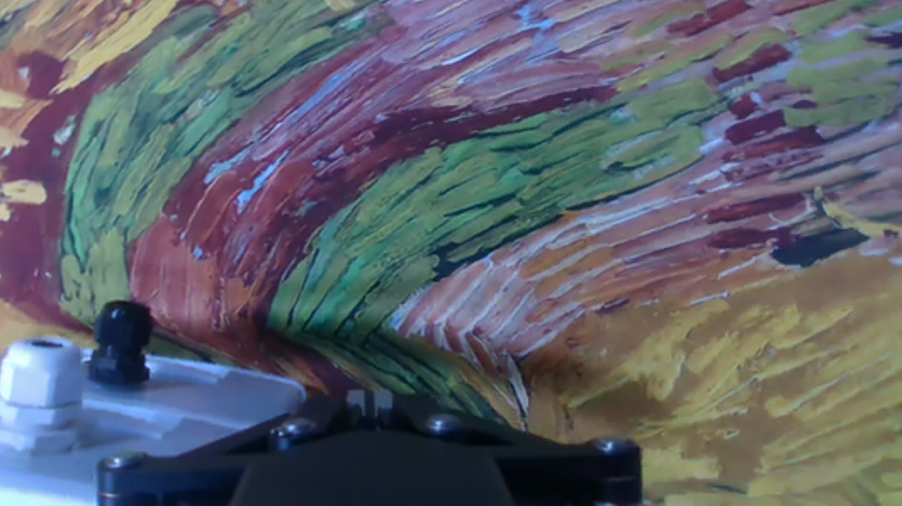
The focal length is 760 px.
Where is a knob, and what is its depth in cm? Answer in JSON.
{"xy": [124, 325], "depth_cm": 34.9}
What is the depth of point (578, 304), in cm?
42.6
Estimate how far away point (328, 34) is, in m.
0.434
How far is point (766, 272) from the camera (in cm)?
42.7
